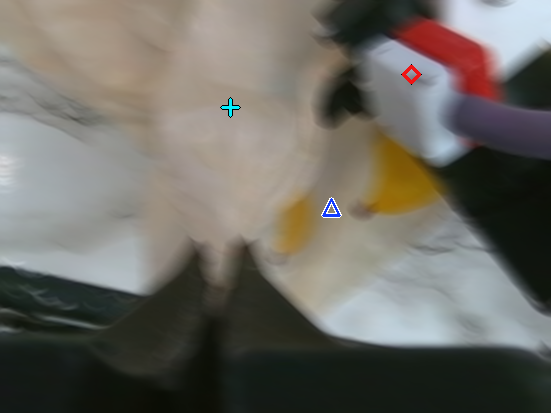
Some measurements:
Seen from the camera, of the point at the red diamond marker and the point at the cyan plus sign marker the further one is the point at the cyan plus sign marker.
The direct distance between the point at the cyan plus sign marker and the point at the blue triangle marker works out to 10.7 centimeters.
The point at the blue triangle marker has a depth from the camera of 22.8 centimeters.
